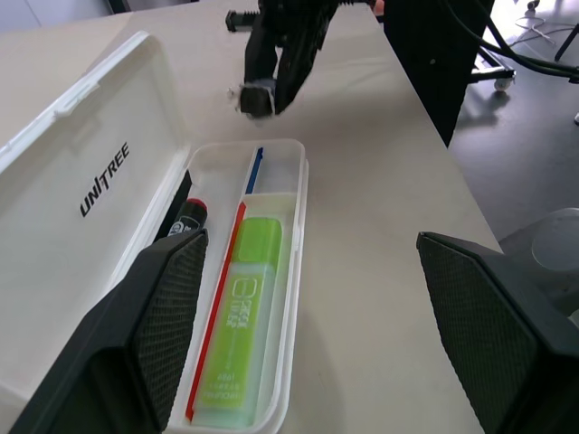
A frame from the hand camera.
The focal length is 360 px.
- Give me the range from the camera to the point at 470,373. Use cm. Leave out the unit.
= 7
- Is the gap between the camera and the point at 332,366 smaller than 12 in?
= yes
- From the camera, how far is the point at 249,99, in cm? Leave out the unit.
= 23
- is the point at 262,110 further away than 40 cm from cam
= no
